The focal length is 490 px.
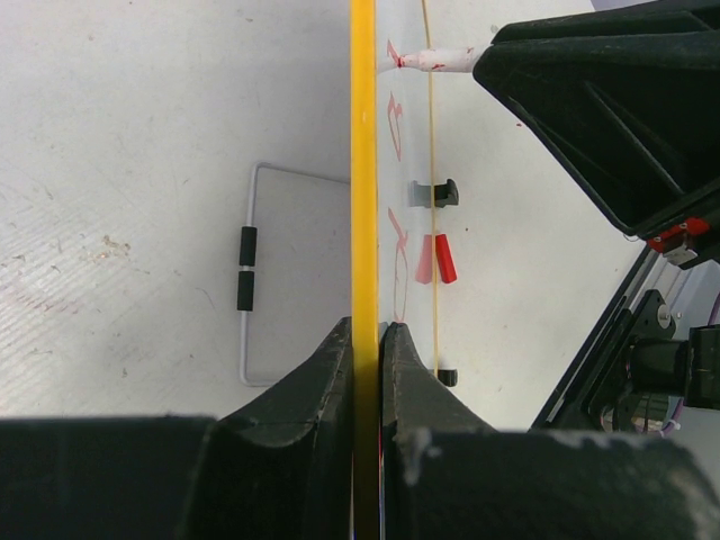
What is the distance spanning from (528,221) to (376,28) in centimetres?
39.3

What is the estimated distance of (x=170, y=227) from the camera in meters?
0.313

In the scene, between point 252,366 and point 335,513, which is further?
point 252,366

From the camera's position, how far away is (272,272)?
13.53 inches

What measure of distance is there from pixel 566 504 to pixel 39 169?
32.4 cm

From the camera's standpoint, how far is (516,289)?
466mm

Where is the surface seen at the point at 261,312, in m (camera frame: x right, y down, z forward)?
(-0.066, 0.029, 0.337)

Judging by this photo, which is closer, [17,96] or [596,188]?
[596,188]

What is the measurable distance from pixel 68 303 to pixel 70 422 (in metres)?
0.286

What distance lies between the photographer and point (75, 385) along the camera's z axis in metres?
0.281

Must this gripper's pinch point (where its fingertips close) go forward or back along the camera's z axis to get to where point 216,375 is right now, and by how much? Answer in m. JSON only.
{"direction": "forward", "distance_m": 0.170}

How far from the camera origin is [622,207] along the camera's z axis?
0.535ft

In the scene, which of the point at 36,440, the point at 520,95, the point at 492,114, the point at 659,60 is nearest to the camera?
the point at 36,440

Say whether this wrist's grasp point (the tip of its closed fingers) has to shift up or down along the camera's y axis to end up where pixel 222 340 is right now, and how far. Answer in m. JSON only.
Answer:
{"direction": "down", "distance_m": 0.027}

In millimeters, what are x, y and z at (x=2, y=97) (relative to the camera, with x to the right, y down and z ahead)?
(-194, -94, 276)

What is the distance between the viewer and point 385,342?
4.70 inches

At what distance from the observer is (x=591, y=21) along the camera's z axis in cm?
15.3

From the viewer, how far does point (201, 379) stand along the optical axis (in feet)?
1.033

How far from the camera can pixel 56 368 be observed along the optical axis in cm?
27.8

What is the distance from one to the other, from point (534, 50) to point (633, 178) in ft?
0.181

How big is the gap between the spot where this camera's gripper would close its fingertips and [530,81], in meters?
0.097

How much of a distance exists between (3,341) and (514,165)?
0.426 metres

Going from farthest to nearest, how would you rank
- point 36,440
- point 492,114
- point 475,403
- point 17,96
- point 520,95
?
point 492,114, point 475,403, point 17,96, point 520,95, point 36,440

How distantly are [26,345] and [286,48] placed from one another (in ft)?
0.840

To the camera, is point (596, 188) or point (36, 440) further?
point (596, 188)

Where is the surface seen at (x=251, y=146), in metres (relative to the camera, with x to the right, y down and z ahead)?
(-0.074, -0.085, 0.343)

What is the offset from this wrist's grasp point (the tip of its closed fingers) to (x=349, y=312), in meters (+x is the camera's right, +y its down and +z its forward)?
(-0.012, 0.013, 0.222)
